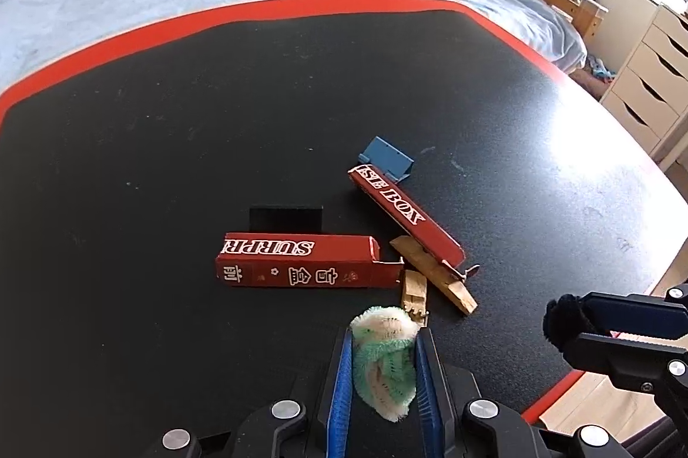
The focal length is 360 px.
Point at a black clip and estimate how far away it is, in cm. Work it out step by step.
Position in the image: (286, 216)
Edges: (248, 219), (322, 220)
Size in pixels = sqrt((322 - 248)^2 + (220 - 219)^2) = 74 px
Actual size: about 3.9 cm
Depth = focal length * actual size / size in pixels = 360 * 3.9 / 74 = 19.0 cm
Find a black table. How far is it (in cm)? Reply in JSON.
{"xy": [145, 149], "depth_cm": 20.8}
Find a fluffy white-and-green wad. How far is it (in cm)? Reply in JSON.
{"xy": [384, 360], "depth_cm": 11.4}
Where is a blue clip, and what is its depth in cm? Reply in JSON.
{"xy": [389, 158], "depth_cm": 23.0}
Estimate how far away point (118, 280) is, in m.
0.158
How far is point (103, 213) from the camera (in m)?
0.176
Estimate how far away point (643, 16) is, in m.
1.301
